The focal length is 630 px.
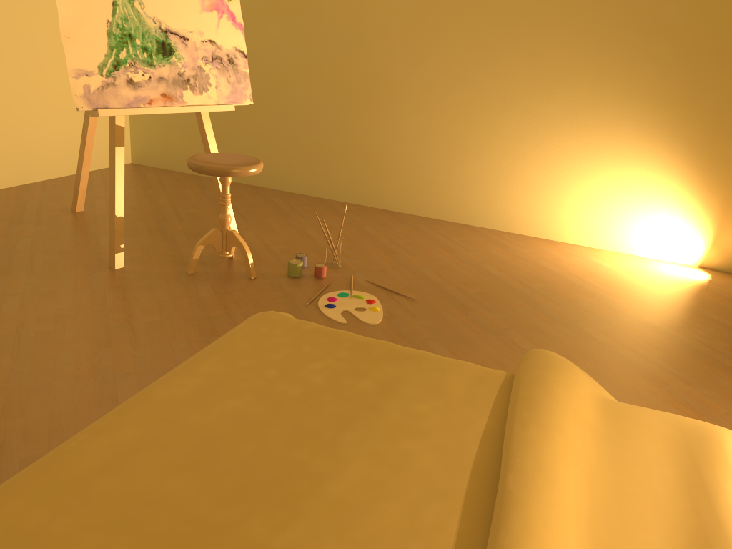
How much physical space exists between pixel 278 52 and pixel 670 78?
2.56m

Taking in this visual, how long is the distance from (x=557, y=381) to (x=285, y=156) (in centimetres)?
368

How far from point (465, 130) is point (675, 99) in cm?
125

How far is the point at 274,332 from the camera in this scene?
62.9 inches

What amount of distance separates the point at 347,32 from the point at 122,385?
3.04 meters

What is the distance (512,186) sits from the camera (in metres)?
4.17

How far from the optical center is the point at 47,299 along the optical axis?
2.66 meters

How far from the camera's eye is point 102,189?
14.5ft

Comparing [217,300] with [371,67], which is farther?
[371,67]

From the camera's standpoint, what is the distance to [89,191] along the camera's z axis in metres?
4.31

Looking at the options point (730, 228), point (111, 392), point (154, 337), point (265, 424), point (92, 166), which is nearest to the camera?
point (265, 424)

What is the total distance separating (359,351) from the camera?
154 cm

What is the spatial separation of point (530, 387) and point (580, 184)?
298cm

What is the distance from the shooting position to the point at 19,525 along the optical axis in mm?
933

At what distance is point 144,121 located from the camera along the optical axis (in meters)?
5.10

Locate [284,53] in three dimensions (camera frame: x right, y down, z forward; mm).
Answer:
(-579, -1561, 4486)

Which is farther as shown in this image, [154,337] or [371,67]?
[371,67]

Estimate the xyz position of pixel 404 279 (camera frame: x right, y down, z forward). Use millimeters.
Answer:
(196, 24, 3252)

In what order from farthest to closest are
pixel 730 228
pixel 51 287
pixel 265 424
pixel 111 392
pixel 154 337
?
pixel 730 228 > pixel 51 287 > pixel 154 337 > pixel 111 392 > pixel 265 424

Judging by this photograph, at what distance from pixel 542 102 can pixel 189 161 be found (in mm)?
2250

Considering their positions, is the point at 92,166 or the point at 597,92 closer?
the point at 597,92

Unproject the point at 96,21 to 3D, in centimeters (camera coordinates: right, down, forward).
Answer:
(-119, -112, 279)

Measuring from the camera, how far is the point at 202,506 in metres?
1.00
